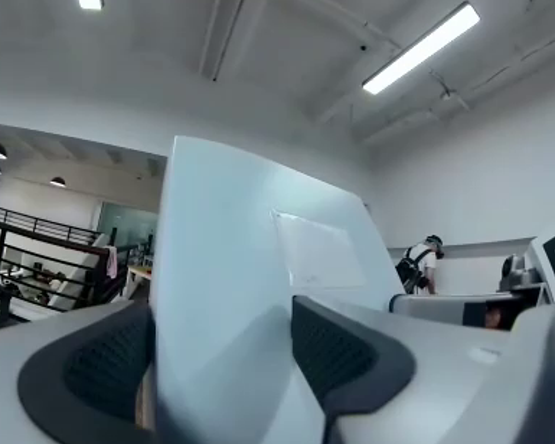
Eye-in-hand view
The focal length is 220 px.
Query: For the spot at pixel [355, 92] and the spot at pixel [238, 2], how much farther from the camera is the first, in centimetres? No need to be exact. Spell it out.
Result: One hundred nine centimetres
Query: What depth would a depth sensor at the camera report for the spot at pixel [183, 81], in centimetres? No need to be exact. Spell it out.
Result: Two hundred thirty-five centimetres
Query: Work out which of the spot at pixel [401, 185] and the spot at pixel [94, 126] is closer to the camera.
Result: The spot at pixel [94, 126]
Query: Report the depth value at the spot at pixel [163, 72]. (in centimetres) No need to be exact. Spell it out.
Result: Two hundred twenty-two centimetres
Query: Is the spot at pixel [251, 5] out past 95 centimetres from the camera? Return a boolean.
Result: True
